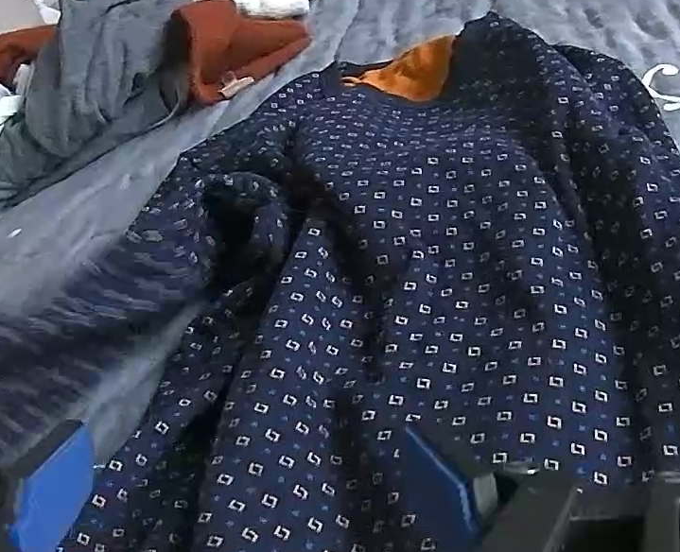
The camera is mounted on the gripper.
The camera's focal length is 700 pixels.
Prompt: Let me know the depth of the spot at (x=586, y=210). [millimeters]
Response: 301

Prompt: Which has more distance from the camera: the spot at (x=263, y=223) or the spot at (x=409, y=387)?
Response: spot at (x=263, y=223)

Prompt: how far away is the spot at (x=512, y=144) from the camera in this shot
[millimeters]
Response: 352

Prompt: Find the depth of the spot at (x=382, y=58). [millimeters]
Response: 613

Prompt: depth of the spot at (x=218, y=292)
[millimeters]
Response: 365

